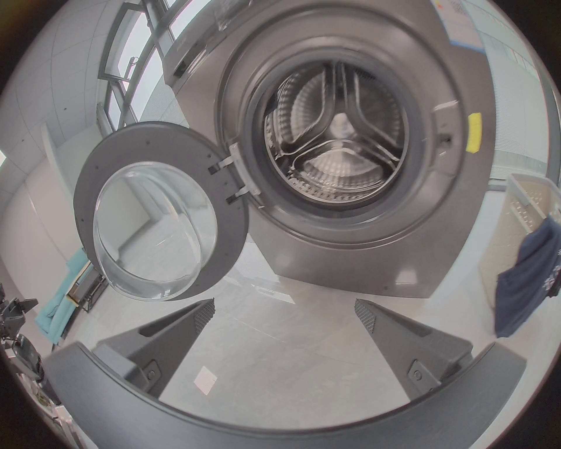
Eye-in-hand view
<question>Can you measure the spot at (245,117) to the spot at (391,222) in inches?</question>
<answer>13.5</answer>
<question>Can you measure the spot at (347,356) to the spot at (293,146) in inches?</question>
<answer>28.4</answer>
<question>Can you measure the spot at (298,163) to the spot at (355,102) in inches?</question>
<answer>11.8</answer>
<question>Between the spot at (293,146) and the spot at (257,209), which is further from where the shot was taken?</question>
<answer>spot at (293,146)</answer>
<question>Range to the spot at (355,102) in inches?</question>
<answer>13.7</answer>
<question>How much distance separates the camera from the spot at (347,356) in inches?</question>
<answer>12.9</answer>
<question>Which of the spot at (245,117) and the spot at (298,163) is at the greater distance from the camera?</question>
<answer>spot at (298,163)</answer>
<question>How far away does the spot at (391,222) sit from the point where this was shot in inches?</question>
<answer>10.1</answer>
